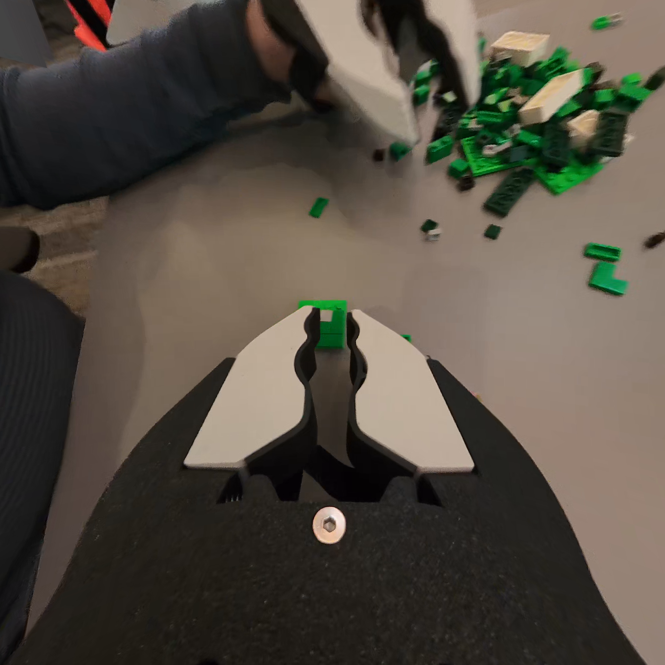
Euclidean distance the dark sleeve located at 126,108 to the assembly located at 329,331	23.1cm
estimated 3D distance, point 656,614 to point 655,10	38.0cm
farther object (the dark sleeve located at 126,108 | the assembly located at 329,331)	the dark sleeve
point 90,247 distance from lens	122.8cm
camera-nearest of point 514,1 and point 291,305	point 291,305
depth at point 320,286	19.2cm
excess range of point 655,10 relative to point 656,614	9.0cm
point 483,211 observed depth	18.5cm
